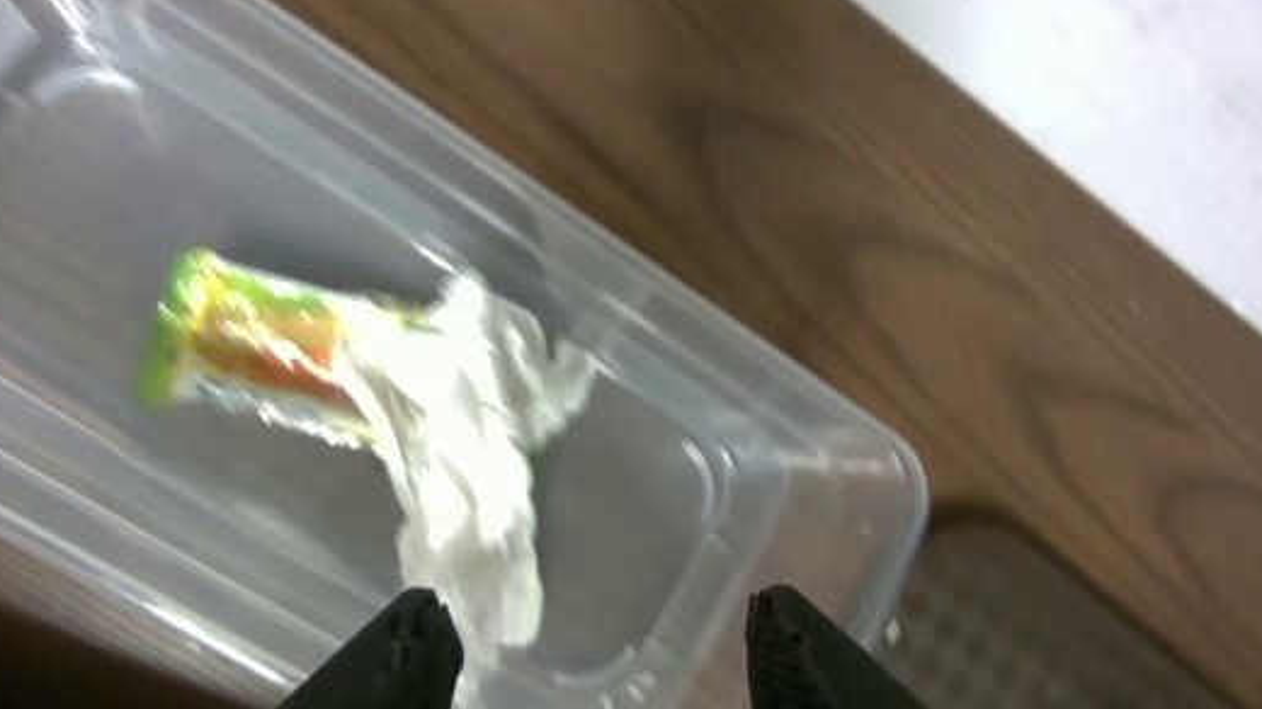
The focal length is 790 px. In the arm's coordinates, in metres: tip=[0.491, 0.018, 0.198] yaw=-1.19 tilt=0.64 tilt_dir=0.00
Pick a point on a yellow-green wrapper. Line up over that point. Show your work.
Yellow-green wrapper: at (246, 350)
Where the gripper would land: (452, 524)
Gap right in the picture: about -0.066 m
Gap up in the picture: about 0.054 m
Picture right, in the arm's axes = (cos(yaw), sin(yaw)) = (cos(-1.19), sin(-1.19)) = (0.372, -0.928)
Picture up, in the arm's axes = (-sin(yaw), cos(yaw)) = (0.928, 0.372)
Move = gap right * picture right + gap up * picture up = -0.066 * (0.372, -0.928) + 0.054 * (0.928, 0.372) = (0.026, 0.081) m
Goal = tip + move = (0.491, 0.018) + (0.026, 0.081) = (0.517, 0.099) m
Distance to move = sqrt(0.026^2 + 0.081^2) = 0.085 m
Lined up before moving (within 0.02 m)? 0.085 >= 0.02, so no
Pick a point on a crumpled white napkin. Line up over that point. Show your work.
Crumpled white napkin: at (464, 460)
Where the gripper would land: (452, 524)
Gap right in the picture: about 0.002 m
Gap up in the picture: about 0.019 m
Picture right, in the arm's axes = (cos(yaw), sin(yaw)) = (cos(-1.19), sin(-1.19)) = (0.372, -0.928)
Picture up, in the arm's axes = (-sin(yaw), cos(yaw)) = (0.928, 0.372)
Move = gap right * picture right + gap up * picture up = 0.002 * (0.372, -0.928) + 0.019 * (0.928, 0.372) = (0.018, 0.005) m
Goal = tip + move = (0.491, 0.018) + (0.018, 0.005) = (0.509, 0.023) m
Distance to move = sqrt(0.018^2 + 0.005^2) = 0.019 m
Lined up before moving (within 0.02 m)? 0.019 < 0.02, so yes
